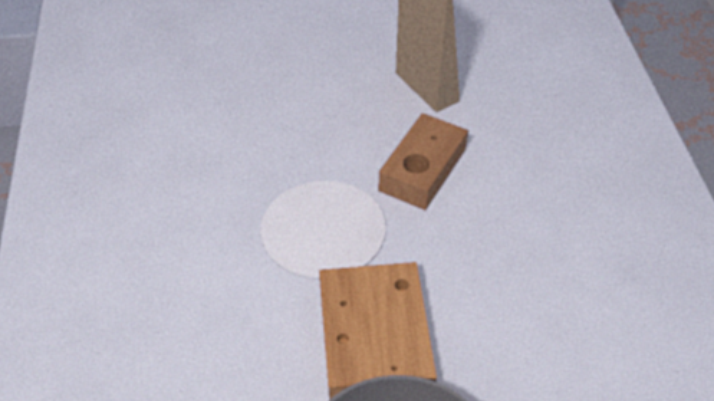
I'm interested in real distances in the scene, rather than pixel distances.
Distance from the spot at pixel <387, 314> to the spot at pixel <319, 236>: 10.6 cm
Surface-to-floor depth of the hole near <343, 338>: 0.7 cm
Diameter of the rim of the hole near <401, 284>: 1.1 cm
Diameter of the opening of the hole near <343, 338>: 0.9 cm
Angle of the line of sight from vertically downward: 41 degrees
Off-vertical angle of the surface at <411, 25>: 0 degrees
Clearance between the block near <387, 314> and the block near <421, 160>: 7.2 cm
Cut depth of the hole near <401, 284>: 1.3 cm
